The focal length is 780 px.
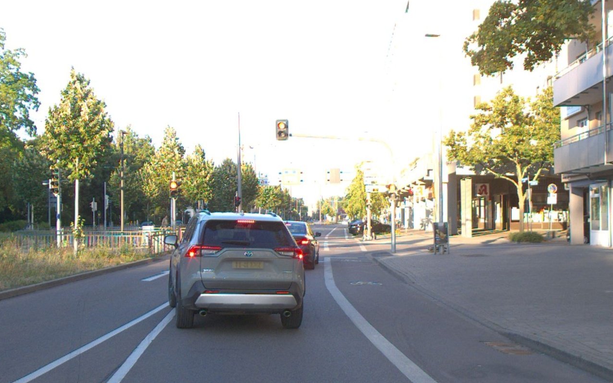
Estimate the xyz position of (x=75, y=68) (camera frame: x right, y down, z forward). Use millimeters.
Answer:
(-7828, -3986, 26346)

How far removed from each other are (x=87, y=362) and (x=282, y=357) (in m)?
2.21

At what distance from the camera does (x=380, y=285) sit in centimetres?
1925

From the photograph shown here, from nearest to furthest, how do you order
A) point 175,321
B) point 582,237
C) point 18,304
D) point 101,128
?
point 175,321 → point 18,304 → point 101,128 → point 582,237

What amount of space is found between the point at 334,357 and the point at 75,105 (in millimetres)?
19440

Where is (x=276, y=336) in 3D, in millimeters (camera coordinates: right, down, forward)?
(-426, 1940, 10887)

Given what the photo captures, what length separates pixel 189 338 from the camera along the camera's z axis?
10559mm

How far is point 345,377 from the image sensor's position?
316 inches

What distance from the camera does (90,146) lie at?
25741mm

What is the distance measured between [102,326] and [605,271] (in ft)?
44.1

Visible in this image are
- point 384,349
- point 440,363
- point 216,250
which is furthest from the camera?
point 216,250

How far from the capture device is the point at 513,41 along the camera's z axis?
19.0 meters

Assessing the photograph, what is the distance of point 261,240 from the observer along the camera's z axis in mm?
10642

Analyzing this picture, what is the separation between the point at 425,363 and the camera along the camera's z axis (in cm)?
890

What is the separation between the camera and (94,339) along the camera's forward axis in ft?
33.2

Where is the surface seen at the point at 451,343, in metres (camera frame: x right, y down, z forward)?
(1.96, 1.96, 10.56)

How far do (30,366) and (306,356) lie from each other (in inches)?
123

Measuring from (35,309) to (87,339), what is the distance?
11.6ft

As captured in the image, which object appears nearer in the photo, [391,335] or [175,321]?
[391,335]

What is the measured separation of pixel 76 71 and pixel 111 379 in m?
20.4

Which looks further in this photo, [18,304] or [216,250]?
[18,304]

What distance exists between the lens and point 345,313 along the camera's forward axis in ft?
44.7
